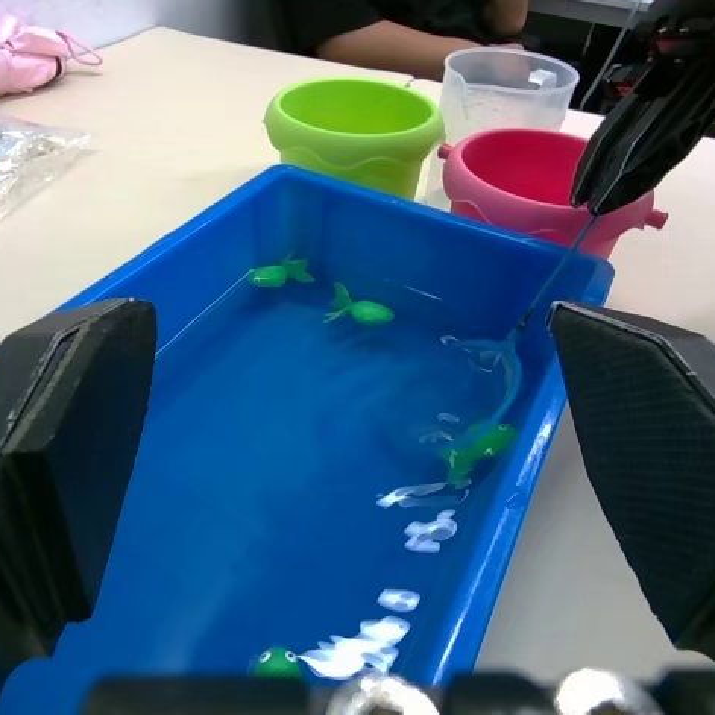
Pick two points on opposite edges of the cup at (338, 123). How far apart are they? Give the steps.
Actual size ≈ 10.4 cm
Opposite edges: (270, 103), (430, 150)
Size in pixels = √((430 − 270)² + (150 − 103)²) = 167 px
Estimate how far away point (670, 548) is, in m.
0.069
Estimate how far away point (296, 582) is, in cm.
22.0
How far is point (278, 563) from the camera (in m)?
0.225
